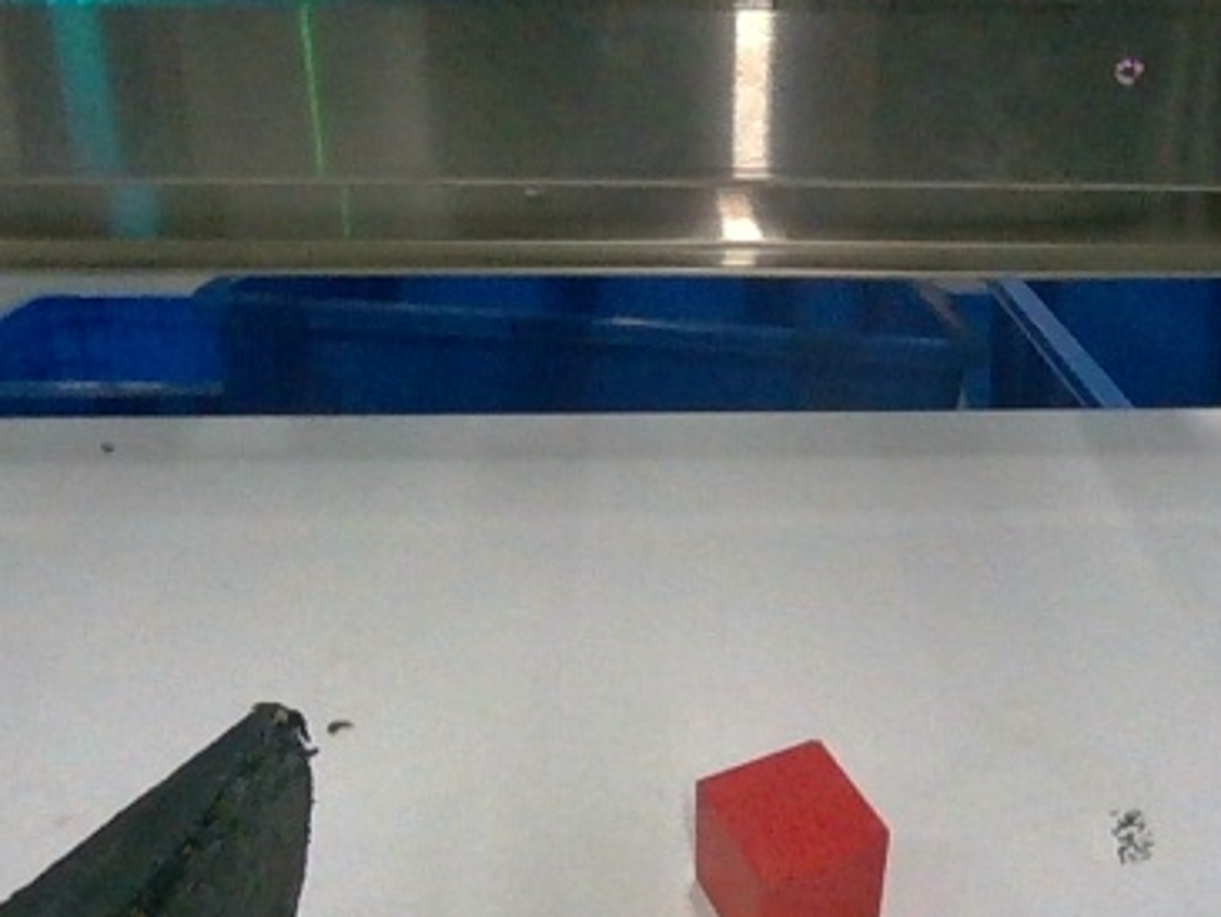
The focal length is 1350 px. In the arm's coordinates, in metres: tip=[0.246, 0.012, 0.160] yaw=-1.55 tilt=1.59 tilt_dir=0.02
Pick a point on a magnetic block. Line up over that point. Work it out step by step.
Magnetic block: at (794, 851)
Where the gripper would land: below the picture
Error right in the picture ≈ 0.005 m
Error up in the picture ≈ 0.153 m
Picture right, in the arm's axes = (cos(yaw), sin(yaw)) = (cos(-1.55), sin(-1.55)) = (0.021, -1.000)
Picture up, in the arm's axes = (-sin(yaw), cos(yaw)) = (1.000, 0.021)
Move = error right * picture right + error up * picture up = 0.005 * (0.021, -1.000) + 0.153 * (1.000, 0.021) = (0.153, -0.002) m
New position = tip + move = (0.246, 0.012) + (0.153, -0.002) = (0.399, 0.010) m
Distance to move = sqrt(0.153^2 + (-0.002)^2) = 0.153 m
Already lined up (within 0.02 m)? 0.153 >= 0.02, so no
